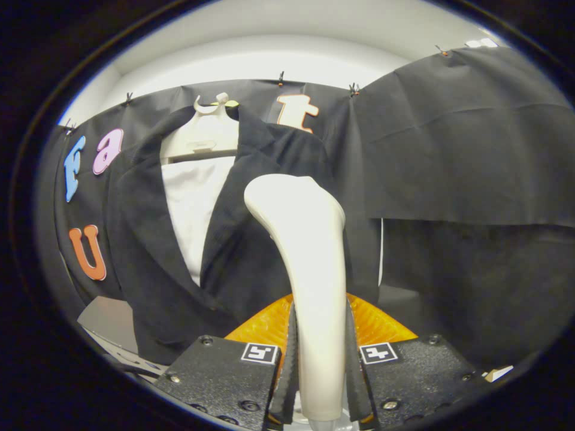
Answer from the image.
So how far away from us is the surface at 179,335 in this picture? Round it. Tell me briefly.
Around 8 in.
So how far away from us is the surface at 485,181 in this picture? Round it. Tell me briefly.
Around 11 in.
So how far away from us is the surface at 256,232 in this picture? Round it. Tell me briefly.
Around 10 in.
So how far away from us is the surface at 259,97 in this picture? Round it. Tell me briefly.
Around 29 in.
So how far away from us is the surface at 304,108 in this picture? Round it. Tell me briefly.
Around 31 in.
So how far away from us is the surface at 205,151 in this picture? Round it. Tell me briefly.
Around 11 in.
